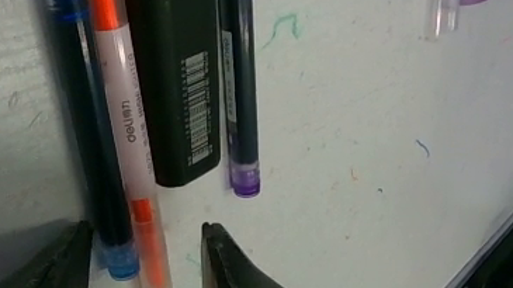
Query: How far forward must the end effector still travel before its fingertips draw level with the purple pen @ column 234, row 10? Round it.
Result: 6 cm
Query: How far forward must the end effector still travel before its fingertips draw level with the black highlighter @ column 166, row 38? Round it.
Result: 3 cm
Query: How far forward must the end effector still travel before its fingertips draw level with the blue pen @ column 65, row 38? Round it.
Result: 2 cm
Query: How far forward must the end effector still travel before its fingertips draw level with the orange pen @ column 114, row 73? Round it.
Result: 2 cm
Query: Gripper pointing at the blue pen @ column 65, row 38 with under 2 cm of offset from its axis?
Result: no
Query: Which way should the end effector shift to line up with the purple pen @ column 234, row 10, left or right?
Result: right
